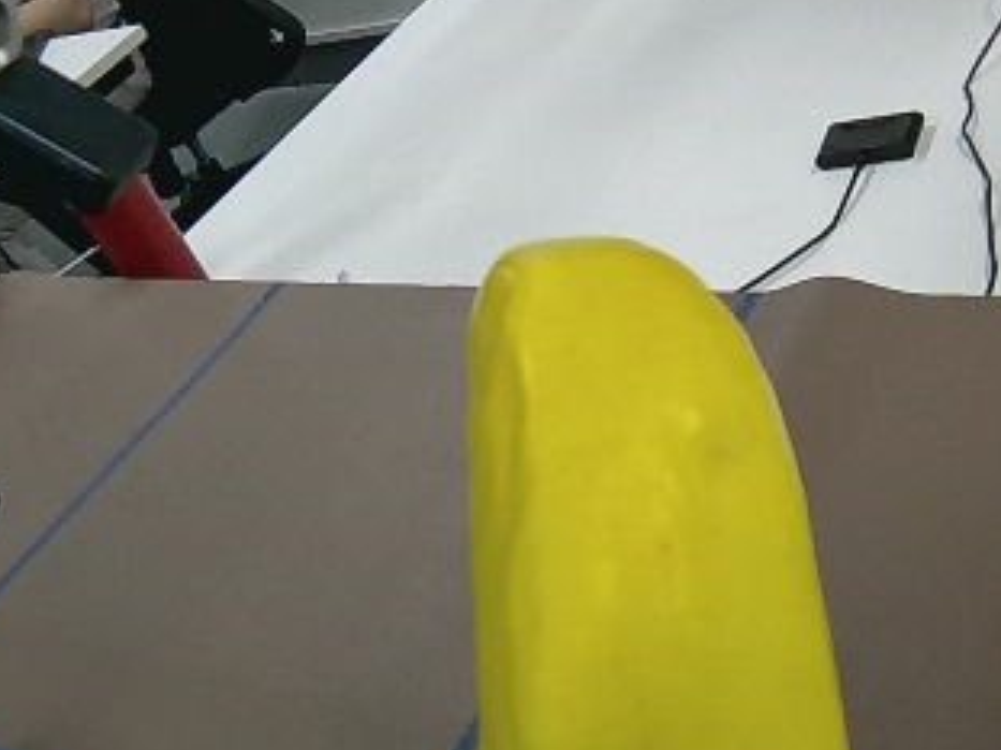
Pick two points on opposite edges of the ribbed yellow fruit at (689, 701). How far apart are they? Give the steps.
Real size ~ 3.1 cm
Opposite edges: (483, 703), (837, 700)
Size in pixels = sqrt((837 - 483)**2 + (703 - 700)**2) = 354 px
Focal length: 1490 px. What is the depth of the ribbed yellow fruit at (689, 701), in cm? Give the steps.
Depth = focal length * real size / size in pixels = 1490 * 3.1 / 354 = 13.0 cm
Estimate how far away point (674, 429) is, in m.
0.14
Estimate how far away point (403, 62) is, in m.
1.64
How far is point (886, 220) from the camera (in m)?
1.04
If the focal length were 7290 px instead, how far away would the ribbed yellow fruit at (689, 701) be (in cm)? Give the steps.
Depth = focal length * real size / size in pixels = 7290 * 3.1 / 354 = 63.8 cm
